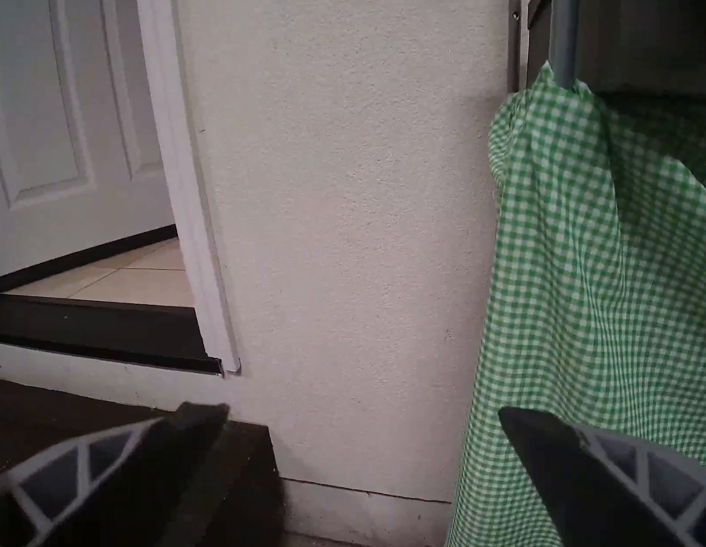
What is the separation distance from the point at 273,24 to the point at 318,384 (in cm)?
52.3

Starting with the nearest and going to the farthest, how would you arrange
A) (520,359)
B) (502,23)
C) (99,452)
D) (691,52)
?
(99,452)
(691,52)
(520,359)
(502,23)

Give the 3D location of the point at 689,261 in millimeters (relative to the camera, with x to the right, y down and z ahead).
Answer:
(175, -8, 201)

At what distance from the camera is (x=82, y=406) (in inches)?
33.27

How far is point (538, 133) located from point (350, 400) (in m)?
0.578

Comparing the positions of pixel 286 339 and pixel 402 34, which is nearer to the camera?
pixel 402 34

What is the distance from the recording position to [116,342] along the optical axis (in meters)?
0.800

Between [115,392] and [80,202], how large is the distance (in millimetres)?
627

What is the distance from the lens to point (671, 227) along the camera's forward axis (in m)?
0.197

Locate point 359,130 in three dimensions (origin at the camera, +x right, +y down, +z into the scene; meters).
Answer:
(0.009, -0.178, 0.533)

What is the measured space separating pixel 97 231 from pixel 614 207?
53.12 inches

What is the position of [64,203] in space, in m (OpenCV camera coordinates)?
(-0.803, -0.202, 1.138)

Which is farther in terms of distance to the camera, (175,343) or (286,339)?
(175,343)

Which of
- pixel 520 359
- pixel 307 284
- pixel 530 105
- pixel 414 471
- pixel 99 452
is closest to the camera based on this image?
pixel 99 452

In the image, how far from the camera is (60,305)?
0.948 meters

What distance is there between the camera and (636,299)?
0.226 m

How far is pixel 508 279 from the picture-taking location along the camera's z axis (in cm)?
22.8

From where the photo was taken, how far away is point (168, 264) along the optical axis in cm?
116.9

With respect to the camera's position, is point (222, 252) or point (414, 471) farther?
point (414, 471)

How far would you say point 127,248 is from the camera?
130.7 centimetres

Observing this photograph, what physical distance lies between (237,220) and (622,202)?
51.3cm

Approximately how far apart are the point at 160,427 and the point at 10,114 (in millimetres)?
1306

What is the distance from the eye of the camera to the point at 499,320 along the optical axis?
0.777ft
